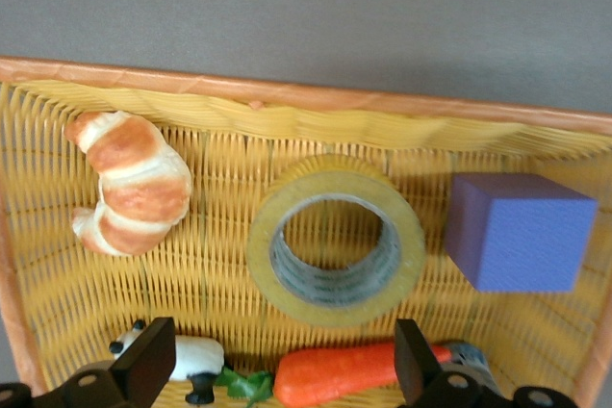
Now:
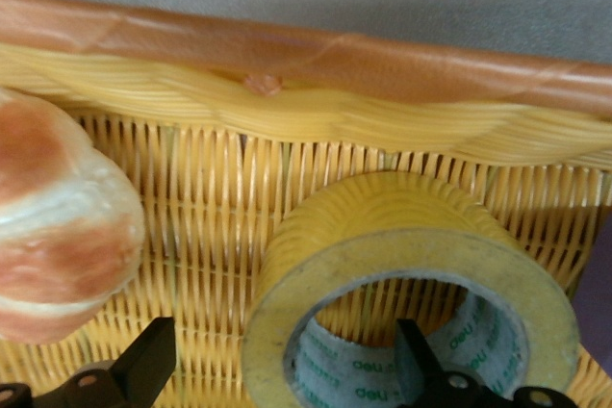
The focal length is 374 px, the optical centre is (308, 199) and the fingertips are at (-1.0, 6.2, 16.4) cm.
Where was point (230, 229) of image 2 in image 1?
[238, 193]
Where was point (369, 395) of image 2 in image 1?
[322, 288]
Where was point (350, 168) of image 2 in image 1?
[307, 154]
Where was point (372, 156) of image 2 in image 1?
[319, 146]
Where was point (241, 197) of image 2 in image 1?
[244, 172]
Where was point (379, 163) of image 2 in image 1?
[323, 150]
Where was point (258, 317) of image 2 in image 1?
[255, 224]
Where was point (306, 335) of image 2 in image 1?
[284, 255]
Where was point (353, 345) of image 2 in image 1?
[316, 268]
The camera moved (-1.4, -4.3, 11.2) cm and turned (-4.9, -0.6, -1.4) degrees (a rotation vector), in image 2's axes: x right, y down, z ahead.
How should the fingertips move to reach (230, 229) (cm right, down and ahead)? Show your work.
In image 1: (238, 193)
Lens distortion: small
Without the rotation = (238, 193) rotated by (4.9, 0.6, 1.4) degrees = (242, 159)
Shift in y = 159 - 229 = -70 px
Pixels from centre = 159 - 199 = -40 px
Depth = (focal length * move down - pixels from centre * move ahead) / shift = (374 * (-4.3) - (-40) * 11.2) / (-70) = (-1608.2 - (-448)) / (-70) = -1160.2 / (-70) = 16.6 cm
Right of the camera = (x - centre x) * depth / focal length = (230 - 308) * 16.6 / 374 = -3.5 cm
Down from the camera = (y - centre y) * depth / focal length = (229 - 199) * 16.6 / 374 = 1.3 cm
From the fingertips = (right, down, depth) - fingertips = (-3.5, 1.3, 16.6) - (-1.0, 6.2, 16.4) = (-2.5, -4.9, 0.2) cm
Between the fingers? no
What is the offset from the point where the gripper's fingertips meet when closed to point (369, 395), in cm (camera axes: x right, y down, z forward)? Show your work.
In image 1: (322, 288)
Lens distortion: small
Without the rotation = (322, 288) rotated by (4.9, 0.6, 1.4) degrees = (324, 255)
Shift in y = 255 - 395 = -140 px
Pixels from centre = 255 - 199 = 56 px
Depth = (focal length * move down - pixels from centre * move ahead) / shift = (374 * (-4.3) - 56 * 11.2) / (-140) = (-1608.2 - 627.2) / (-140) = -2235.4 / (-140) = 16.0 cm
Right of the camera = (x - centre x) * depth / focal length = (369 - 308) * 16.0 / 374 = 2.6 cm
Down from the camera = (y - centre y) * depth / focal length = (395 - 199) * 16.0 / 374 = 8.4 cm
From the fingertips = (right, down, depth) - fingertips = (2.6, 8.4, 16.0) - (-1.0, 6.2, 16.4) = (3.6, 2.2, -0.4) cm
Between the fingers? no
